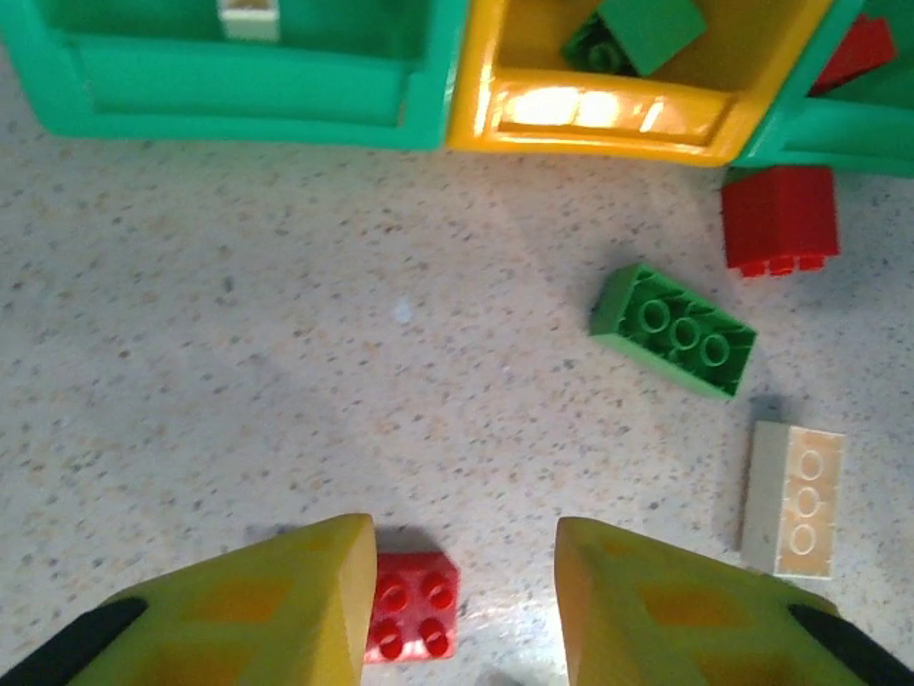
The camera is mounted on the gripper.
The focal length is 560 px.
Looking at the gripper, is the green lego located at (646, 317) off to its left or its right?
right
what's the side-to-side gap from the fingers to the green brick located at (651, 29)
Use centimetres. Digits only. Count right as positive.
6.9
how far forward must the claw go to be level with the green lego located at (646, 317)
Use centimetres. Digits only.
14.4
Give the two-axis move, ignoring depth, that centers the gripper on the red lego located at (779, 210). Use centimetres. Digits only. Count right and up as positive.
[12.9, 1.7]
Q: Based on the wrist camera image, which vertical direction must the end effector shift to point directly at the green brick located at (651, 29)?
up
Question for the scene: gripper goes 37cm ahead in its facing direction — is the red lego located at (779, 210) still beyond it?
No.
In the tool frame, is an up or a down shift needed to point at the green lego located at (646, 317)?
down
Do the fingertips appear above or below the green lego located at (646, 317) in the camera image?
Below.
